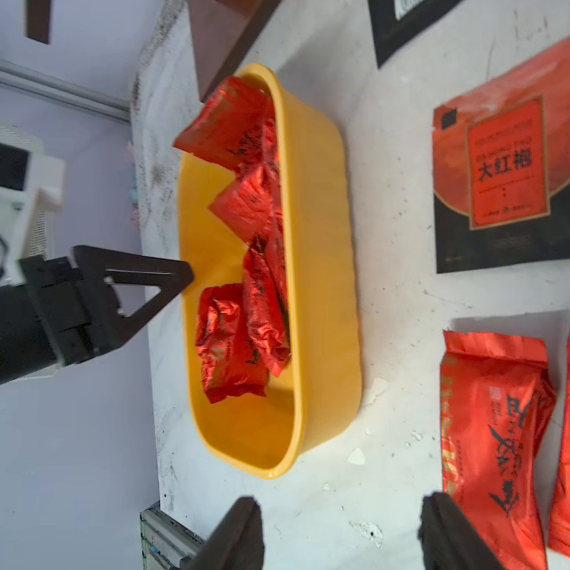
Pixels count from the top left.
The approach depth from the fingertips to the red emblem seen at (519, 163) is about 4.6 in.
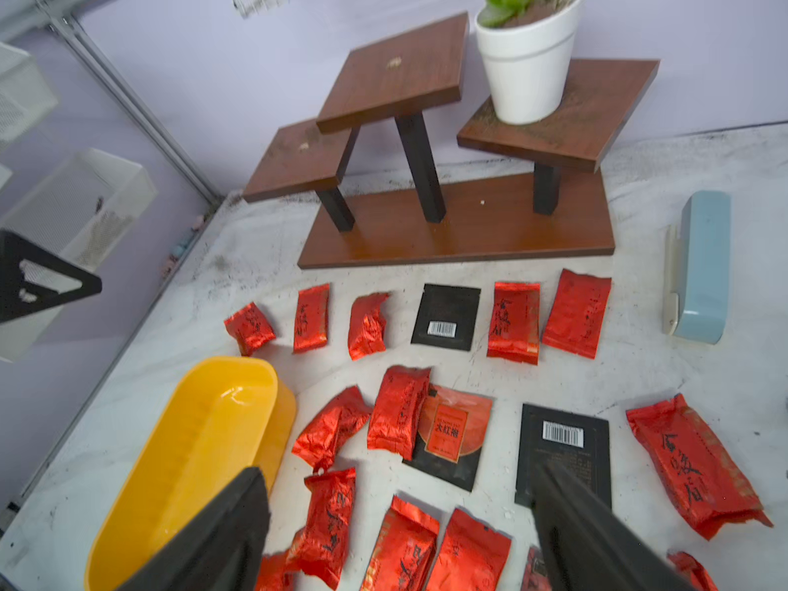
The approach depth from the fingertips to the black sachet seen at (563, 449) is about 6.5 in.
